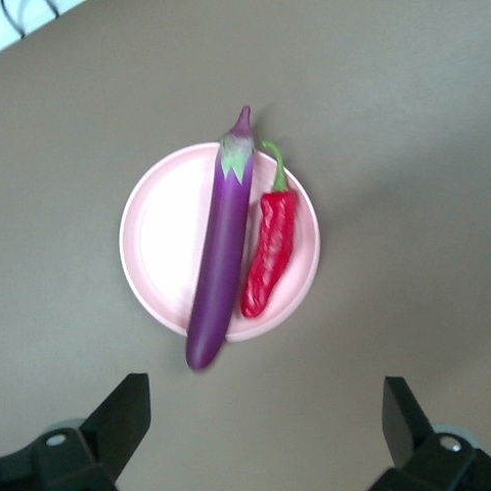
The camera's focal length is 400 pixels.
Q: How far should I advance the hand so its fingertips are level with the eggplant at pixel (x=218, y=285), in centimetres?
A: 20.6cm
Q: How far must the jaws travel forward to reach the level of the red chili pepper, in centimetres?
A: 22.9cm
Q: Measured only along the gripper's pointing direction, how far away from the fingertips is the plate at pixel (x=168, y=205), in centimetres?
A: 25.0cm
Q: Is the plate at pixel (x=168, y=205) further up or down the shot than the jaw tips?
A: up
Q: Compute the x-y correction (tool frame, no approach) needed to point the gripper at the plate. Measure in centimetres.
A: 11.8cm left, 8.7cm up
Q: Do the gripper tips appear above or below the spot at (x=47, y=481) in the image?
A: above
